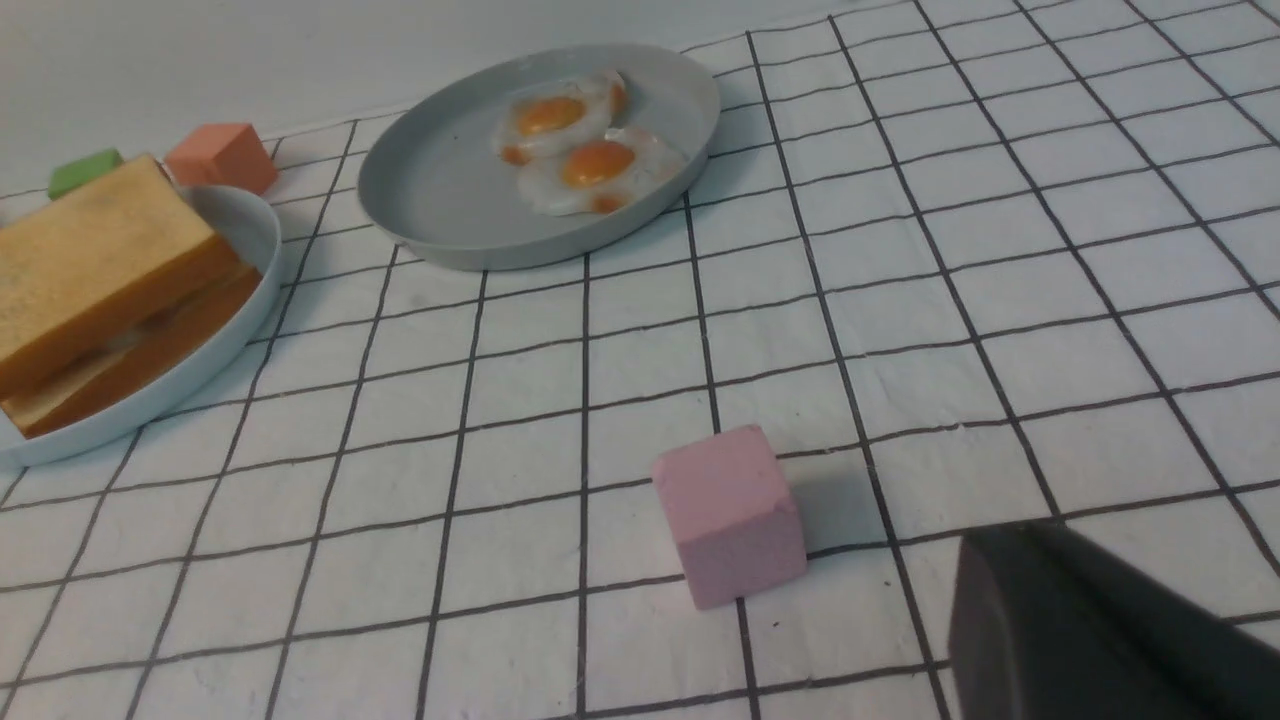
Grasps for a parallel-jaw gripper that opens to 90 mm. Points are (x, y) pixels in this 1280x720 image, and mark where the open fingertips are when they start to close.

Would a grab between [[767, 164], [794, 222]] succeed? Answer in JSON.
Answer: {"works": false, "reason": "misses"}

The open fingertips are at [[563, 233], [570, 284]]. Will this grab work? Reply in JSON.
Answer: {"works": true}

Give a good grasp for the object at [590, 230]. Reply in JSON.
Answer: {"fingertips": [[489, 231], [502, 313]]}

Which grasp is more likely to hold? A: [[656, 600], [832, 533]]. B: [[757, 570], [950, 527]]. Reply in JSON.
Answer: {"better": "A", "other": "finger_hits_object"}

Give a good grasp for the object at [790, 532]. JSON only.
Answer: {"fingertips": [[642, 567], [823, 507]]}

